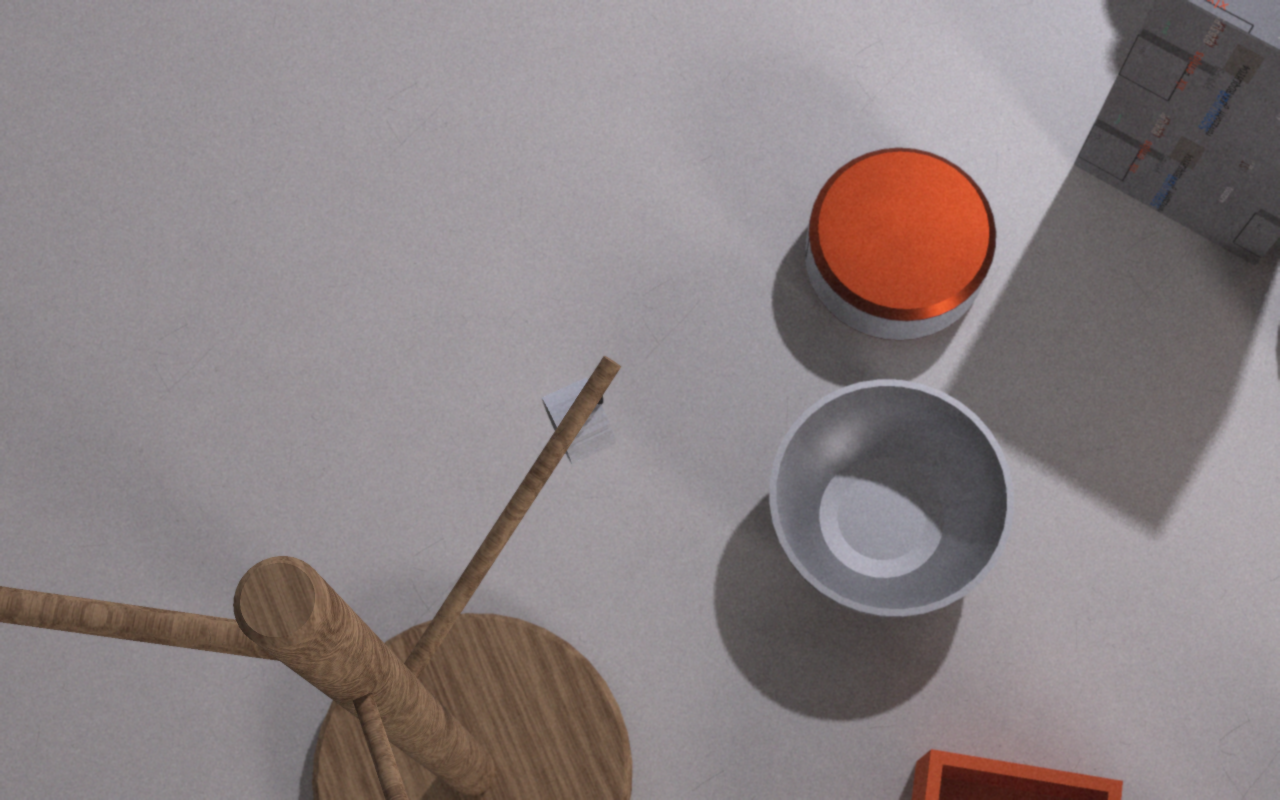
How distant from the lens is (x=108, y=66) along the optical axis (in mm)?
874

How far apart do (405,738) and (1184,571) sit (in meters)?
0.39

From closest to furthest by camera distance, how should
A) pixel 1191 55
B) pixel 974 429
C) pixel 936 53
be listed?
pixel 1191 55 < pixel 974 429 < pixel 936 53

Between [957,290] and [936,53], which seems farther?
[936,53]

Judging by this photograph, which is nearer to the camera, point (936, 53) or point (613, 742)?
point (613, 742)

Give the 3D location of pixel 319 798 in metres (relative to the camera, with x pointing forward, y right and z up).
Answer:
(0.751, -0.136, -0.169)

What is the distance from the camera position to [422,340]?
0.83 meters

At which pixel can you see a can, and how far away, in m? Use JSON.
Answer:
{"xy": [899, 243], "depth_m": 0.799}

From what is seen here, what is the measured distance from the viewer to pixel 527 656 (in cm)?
76.8

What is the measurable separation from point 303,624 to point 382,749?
0.08 metres

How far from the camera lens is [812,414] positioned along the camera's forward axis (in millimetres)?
768

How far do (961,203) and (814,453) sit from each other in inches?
5.23

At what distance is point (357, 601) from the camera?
0.79 m

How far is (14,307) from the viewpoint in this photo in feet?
2.75

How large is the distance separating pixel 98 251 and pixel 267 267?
0.269 ft

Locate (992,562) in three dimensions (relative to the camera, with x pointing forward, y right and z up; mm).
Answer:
(746, 148, -68)

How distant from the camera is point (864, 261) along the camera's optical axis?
0.80m

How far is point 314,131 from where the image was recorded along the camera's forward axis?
0.86 m
